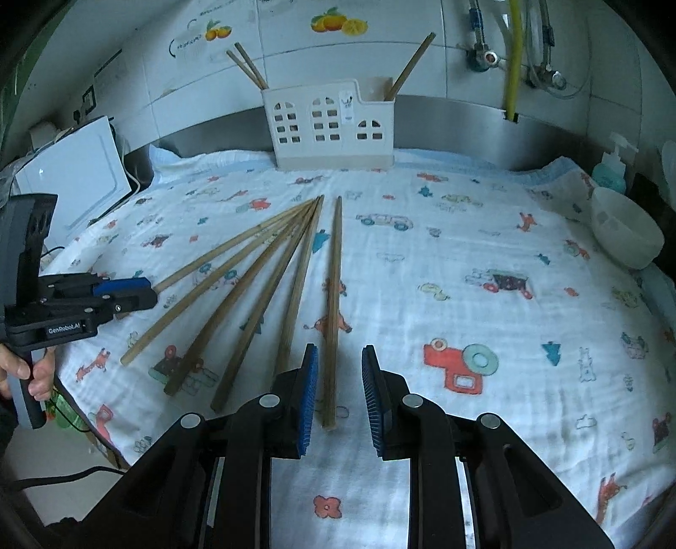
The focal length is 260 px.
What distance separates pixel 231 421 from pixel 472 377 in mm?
122

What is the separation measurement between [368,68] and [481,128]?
0.223 meters

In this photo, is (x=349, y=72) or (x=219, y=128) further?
(x=219, y=128)

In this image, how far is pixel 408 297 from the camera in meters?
0.172

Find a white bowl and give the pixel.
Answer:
[625, 228]

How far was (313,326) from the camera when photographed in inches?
6.40

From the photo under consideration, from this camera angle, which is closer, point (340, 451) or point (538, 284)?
point (340, 451)

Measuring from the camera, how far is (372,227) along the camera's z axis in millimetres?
239

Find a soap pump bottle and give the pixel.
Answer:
(611, 169)

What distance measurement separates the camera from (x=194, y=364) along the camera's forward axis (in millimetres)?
144

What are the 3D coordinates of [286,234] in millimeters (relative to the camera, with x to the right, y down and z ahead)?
(-48, -49, 238)

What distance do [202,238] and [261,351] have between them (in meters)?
0.177

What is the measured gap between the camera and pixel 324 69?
0.344 metres

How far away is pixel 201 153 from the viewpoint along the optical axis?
476mm

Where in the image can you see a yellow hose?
(513, 55)

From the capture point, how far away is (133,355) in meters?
0.150

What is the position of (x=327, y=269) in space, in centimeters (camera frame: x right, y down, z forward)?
(-0.7, -1.4, 20.0)

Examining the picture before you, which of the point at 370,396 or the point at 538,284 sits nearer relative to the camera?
the point at 370,396

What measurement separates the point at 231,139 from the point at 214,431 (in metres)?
0.549

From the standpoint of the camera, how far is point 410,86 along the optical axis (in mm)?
341
